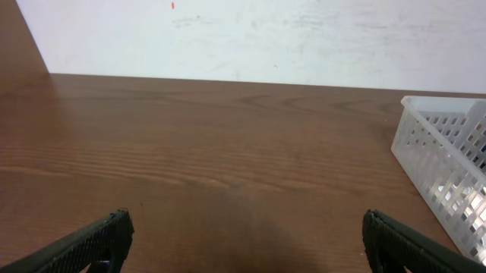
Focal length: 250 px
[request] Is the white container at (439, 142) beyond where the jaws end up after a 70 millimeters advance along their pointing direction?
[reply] yes
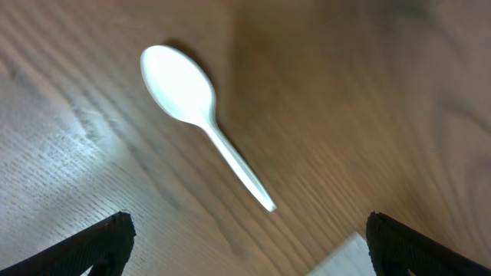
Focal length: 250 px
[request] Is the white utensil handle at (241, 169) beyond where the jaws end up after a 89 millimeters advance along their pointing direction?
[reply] yes
